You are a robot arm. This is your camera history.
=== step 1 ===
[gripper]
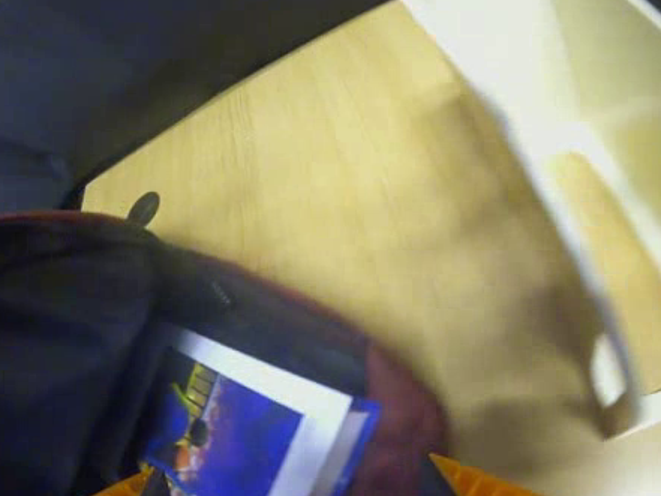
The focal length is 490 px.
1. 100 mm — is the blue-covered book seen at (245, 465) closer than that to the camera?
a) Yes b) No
b
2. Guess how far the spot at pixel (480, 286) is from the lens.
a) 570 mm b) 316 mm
b
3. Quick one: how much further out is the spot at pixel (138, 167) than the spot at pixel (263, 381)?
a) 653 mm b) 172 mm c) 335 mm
c
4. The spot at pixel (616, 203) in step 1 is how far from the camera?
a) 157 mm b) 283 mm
b
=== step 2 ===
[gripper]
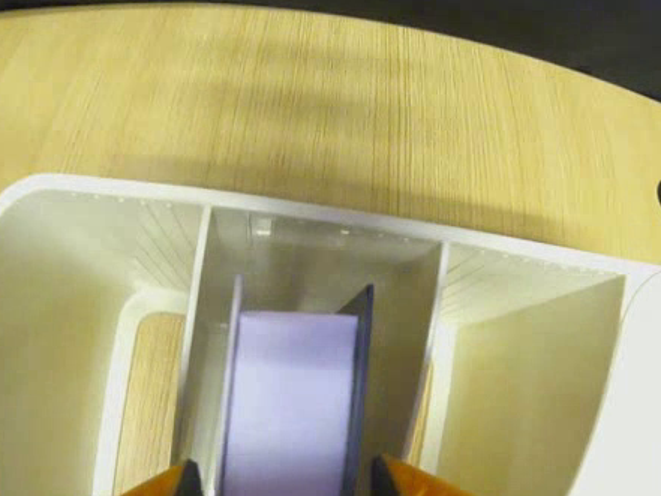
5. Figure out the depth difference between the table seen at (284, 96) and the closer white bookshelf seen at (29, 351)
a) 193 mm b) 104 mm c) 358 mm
a
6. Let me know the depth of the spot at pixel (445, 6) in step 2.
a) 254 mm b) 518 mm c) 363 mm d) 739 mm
c
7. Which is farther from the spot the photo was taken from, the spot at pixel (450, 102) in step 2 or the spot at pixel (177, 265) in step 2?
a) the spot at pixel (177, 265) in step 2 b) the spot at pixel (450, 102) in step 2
b
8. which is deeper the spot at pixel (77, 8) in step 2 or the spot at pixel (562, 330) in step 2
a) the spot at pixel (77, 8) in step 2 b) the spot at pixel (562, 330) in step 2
a
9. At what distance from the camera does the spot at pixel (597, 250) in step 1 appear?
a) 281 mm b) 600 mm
a
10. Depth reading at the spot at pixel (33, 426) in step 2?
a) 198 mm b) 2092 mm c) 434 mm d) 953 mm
a
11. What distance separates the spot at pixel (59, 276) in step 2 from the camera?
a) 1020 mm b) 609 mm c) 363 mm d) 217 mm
d
